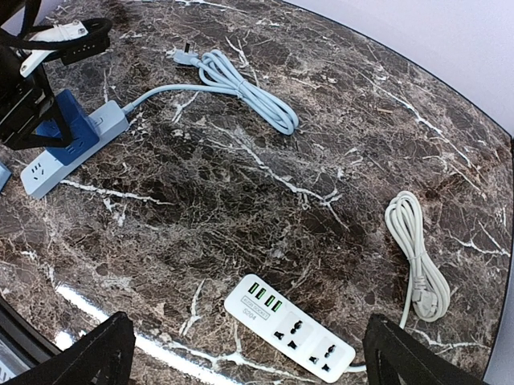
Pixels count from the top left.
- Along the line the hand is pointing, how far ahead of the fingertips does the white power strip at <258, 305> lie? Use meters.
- That'd be 0.130 meters.
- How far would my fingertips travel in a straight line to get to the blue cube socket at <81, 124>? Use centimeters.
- 29.2 centimeters.
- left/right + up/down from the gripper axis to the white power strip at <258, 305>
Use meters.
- It's 0.008 meters to the right and 0.132 meters down.
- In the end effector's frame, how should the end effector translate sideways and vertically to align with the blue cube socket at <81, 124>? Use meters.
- To line the gripper up with the blue cube socket at <81, 124> in its own frame, it should move 0.194 meters to the left and 0.042 meters up.
